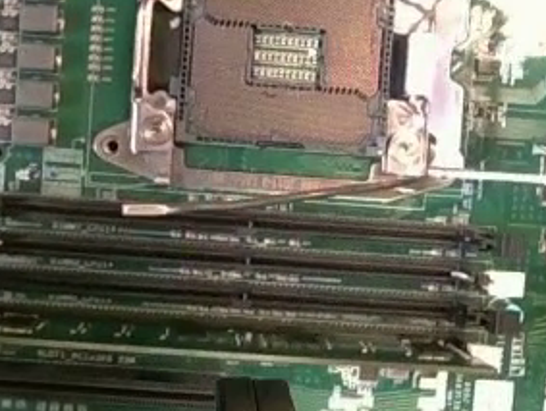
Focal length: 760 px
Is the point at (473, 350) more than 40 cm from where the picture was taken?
no

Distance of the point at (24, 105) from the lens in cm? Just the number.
20.3

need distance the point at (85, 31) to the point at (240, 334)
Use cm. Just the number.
9.6

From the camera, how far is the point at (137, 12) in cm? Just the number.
20.4

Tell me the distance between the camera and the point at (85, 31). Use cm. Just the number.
20.9

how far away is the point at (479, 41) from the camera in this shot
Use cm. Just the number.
22.2

